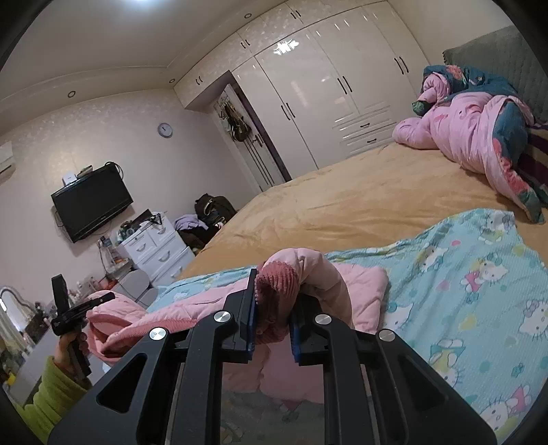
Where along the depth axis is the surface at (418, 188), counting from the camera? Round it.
Looks like 0.66 m.
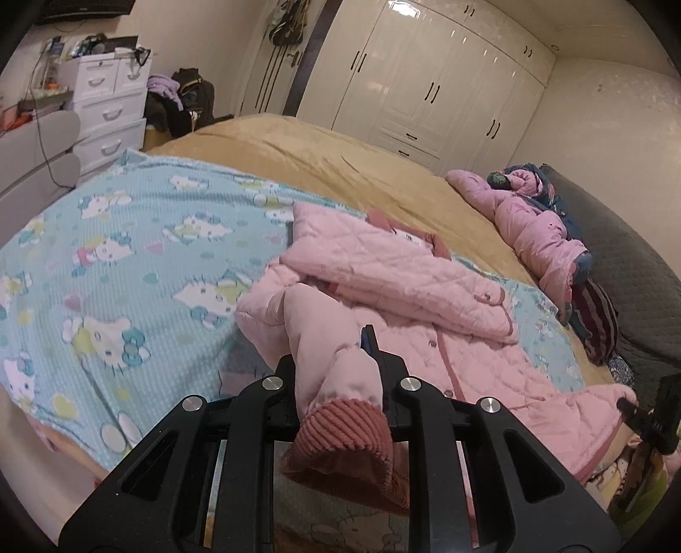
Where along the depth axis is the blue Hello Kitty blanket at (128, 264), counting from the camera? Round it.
Looks like 0.29 m.
